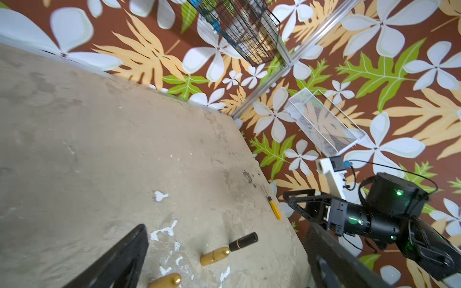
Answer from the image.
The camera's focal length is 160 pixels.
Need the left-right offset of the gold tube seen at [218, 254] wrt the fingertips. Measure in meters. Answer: Left: 0.020m
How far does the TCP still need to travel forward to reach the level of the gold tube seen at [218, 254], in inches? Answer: 4.7in
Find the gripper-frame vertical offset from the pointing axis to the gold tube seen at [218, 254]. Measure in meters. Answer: Down: 0.229m
